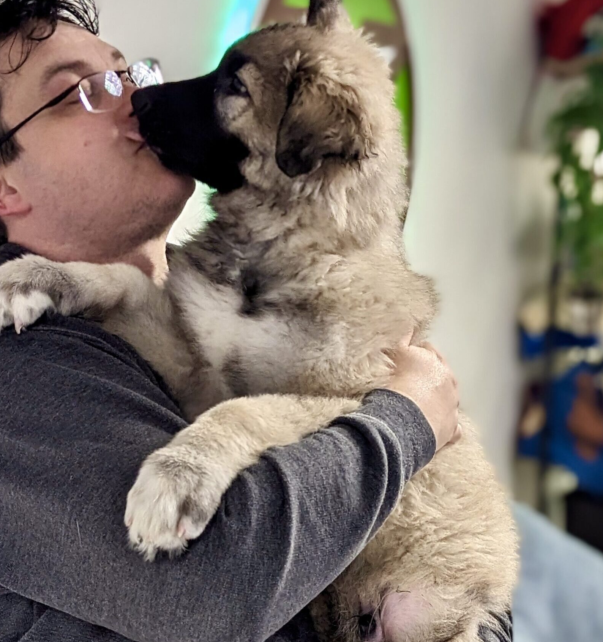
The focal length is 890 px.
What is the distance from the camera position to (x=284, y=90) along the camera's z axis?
147cm

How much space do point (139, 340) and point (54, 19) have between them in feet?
1.81

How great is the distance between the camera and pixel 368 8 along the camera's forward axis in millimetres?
2994

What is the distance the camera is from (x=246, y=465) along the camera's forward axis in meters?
1.11

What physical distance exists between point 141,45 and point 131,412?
49.4 inches

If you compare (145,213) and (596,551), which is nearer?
(145,213)

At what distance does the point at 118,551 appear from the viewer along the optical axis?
3.32ft

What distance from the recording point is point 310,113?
1393 millimetres

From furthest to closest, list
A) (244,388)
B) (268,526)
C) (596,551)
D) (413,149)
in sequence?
1. (596,551)
2. (413,149)
3. (244,388)
4. (268,526)

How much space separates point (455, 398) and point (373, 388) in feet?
0.43

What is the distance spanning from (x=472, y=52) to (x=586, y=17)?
1387 mm

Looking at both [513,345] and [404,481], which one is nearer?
[404,481]

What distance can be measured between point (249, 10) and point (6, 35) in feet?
3.82

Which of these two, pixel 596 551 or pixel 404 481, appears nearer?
pixel 404 481

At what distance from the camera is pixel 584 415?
507 centimetres

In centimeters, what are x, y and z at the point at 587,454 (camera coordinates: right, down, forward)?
(164, 76, 506)

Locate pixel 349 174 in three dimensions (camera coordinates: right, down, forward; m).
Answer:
(0.08, -0.24, 1.47)

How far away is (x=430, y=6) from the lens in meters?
3.67

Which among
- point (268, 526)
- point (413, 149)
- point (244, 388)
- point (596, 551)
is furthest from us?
point (596, 551)

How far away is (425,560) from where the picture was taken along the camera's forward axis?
139cm

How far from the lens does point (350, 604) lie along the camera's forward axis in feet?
4.52

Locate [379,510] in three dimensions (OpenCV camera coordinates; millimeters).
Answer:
(97, 237, 1102)

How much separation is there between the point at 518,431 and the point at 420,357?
422 centimetres
